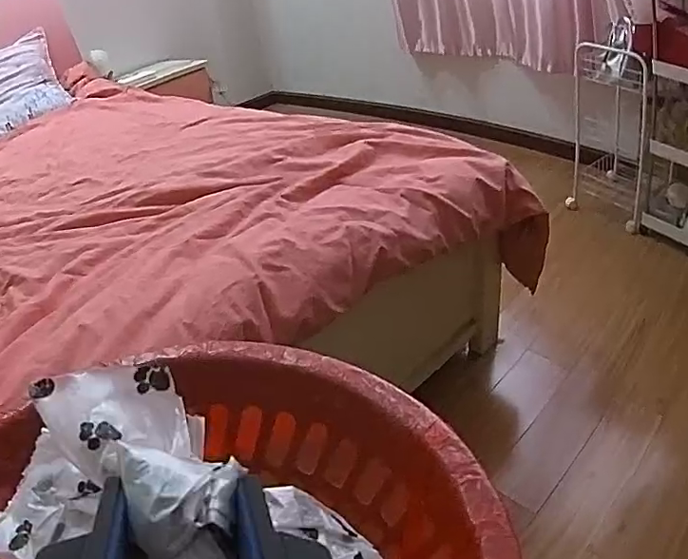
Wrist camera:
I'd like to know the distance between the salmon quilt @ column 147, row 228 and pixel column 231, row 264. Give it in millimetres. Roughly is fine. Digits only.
278

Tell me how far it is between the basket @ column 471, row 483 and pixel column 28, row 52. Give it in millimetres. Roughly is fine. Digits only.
2421

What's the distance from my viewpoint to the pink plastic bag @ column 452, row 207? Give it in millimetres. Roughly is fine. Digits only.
not in this picture

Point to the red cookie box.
can't see any red cookie box

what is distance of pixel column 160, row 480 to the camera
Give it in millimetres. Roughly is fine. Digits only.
101

